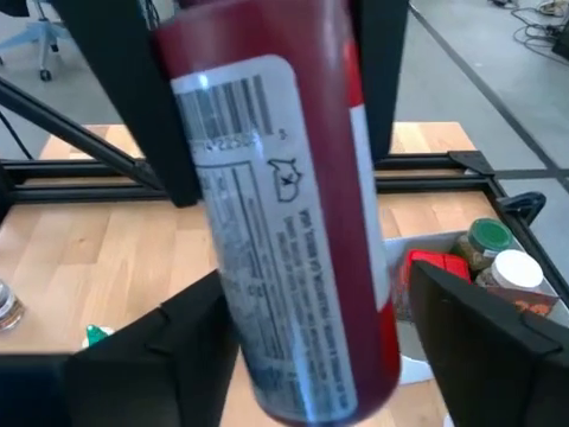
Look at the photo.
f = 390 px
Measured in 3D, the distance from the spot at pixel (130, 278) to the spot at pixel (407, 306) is 0.331 m.
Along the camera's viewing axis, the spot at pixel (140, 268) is 0.489 m out.
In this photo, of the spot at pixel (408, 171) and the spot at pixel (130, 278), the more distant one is the spot at pixel (408, 171).
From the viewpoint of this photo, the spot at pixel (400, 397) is 0.394 m away.
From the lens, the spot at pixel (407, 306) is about 0.426 m away.
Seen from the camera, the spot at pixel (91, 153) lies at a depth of 0.497 m.
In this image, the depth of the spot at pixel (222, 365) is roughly 0.083 m.
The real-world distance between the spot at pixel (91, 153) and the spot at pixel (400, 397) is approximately 0.464 m.
